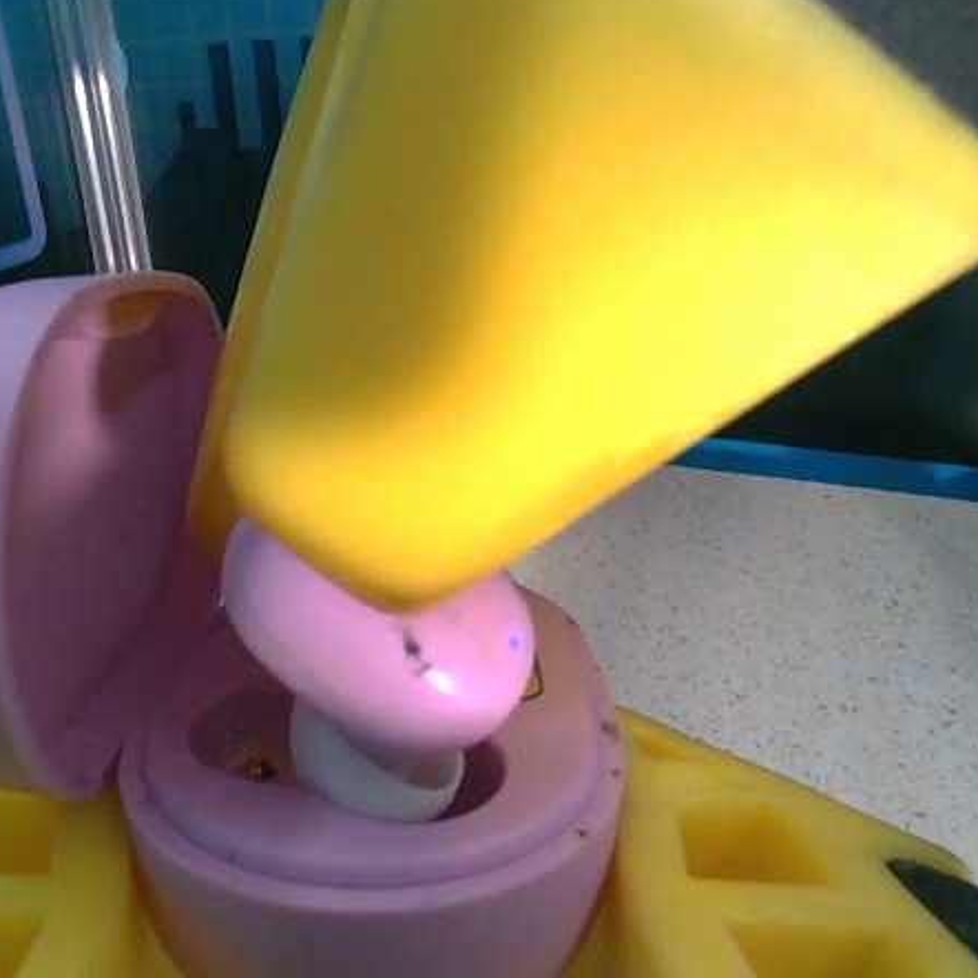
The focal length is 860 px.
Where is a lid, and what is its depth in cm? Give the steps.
Location: (40, 567)
Edges: (44, 790), (48, 279)
Size in the image = √((48 - 44)² + (790 - 279)²) = 511 px
True size ≈ 3.5 cm
Distance from the camera = focal length · true size / size in the image = 860 · 3.5 / 511 = 5.9 cm
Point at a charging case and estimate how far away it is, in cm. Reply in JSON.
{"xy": [69, 662], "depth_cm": 6.8}
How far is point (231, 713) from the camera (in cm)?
7.0
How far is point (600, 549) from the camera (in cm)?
52.8
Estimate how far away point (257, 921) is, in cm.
5.3
